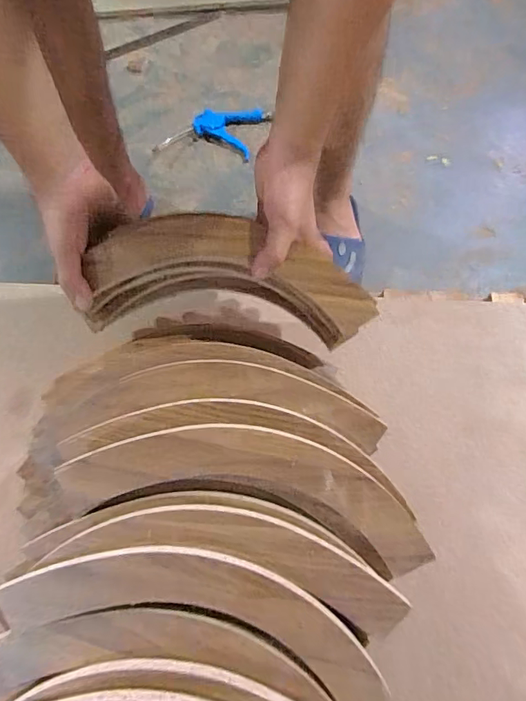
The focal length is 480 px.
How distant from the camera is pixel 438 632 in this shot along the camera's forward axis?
0.532 meters

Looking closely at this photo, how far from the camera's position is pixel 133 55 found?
1.002 m

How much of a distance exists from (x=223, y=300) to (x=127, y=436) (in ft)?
0.964

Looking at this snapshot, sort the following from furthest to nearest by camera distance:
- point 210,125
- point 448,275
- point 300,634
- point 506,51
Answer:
1. point 506,51
2. point 210,125
3. point 448,275
4. point 300,634

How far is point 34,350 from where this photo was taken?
65.1 centimetres

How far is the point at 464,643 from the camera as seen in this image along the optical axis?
1.713 ft

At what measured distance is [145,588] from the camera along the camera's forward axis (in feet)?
1.366

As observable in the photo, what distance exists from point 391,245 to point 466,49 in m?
0.621

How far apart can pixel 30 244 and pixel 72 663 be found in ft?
2.296

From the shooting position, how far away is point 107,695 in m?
0.390

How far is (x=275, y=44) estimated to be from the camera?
1012 mm

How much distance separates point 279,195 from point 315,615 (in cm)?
38.8

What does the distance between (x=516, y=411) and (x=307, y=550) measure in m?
0.369

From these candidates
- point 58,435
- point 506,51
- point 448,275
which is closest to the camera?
point 58,435

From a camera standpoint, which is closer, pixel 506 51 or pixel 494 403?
pixel 494 403

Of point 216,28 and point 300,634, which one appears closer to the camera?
point 300,634

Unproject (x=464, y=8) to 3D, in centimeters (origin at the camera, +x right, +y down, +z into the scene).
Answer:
(50.1, -85.3, 118.8)

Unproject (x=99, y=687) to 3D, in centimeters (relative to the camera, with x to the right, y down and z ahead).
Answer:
(-13.6, 27.9, 39.6)

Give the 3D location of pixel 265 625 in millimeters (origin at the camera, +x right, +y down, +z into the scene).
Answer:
(2, 233, 404)

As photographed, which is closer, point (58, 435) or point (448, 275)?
point (58, 435)

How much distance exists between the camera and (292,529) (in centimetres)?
42.7

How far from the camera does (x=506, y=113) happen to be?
1.068 metres

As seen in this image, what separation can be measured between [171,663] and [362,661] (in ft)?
0.539
